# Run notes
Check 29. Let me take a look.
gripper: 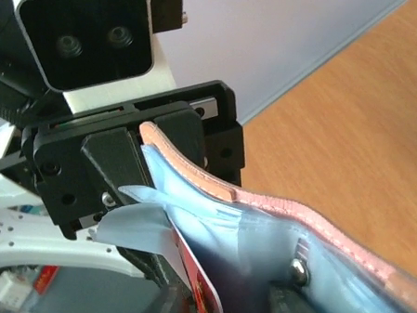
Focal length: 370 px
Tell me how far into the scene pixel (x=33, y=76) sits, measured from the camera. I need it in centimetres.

21.1 cm.

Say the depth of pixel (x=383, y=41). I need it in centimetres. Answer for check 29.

59.0 cm.

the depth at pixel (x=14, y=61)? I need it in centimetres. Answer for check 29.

20.4 cm.

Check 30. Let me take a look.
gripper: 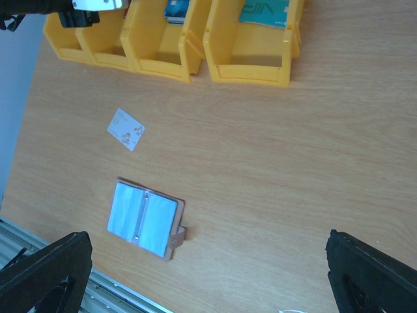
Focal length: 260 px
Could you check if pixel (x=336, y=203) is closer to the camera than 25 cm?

No.

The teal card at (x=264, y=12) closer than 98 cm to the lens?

Yes.

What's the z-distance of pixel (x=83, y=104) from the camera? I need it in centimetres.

56.6 cm.

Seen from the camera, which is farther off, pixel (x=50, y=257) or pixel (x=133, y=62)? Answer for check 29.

Pixel (x=50, y=257).

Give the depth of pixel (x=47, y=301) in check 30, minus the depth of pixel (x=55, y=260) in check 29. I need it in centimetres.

-34.9 cm.

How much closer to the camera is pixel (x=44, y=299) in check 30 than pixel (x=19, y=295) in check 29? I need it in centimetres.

70.5 cm.

